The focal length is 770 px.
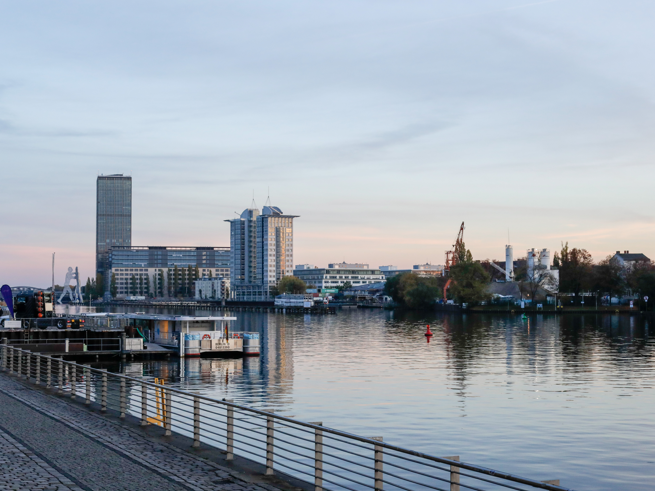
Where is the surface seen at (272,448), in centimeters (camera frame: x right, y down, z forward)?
(-112, 416, 1580)

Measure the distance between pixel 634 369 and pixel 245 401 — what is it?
3311cm

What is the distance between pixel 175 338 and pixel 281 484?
59852 millimetres

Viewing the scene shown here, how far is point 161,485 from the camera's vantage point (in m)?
14.4

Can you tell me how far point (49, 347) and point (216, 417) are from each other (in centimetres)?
3820

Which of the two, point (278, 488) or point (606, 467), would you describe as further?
point (606, 467)

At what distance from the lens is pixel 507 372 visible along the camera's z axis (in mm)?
57668

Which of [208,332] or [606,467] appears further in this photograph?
[208,332]

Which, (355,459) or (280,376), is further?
(280,376)

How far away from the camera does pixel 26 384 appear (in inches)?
1266

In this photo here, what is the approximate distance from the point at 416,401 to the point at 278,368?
21.0 metres

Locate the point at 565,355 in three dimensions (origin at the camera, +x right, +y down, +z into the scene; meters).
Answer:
(22.33, 10.29, 72.60)

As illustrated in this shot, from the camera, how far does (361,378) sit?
5360 cm

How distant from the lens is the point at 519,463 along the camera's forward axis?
1058 inches

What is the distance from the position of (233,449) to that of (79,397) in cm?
1037

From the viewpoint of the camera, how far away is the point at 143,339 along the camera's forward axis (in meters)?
69.9

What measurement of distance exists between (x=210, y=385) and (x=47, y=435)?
98.9ft

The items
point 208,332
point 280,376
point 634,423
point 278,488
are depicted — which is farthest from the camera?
point 208,332

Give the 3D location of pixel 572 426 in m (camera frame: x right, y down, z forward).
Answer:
(10.83, 8.02, 34.29)

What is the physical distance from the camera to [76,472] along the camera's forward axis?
50.8 feet

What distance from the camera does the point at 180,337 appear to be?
70.4m

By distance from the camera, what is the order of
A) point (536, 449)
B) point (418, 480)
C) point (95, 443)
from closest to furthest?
1. point (95, 443)
2. point (418, 480)
3. point (536, 449)

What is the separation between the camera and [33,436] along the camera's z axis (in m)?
19.7
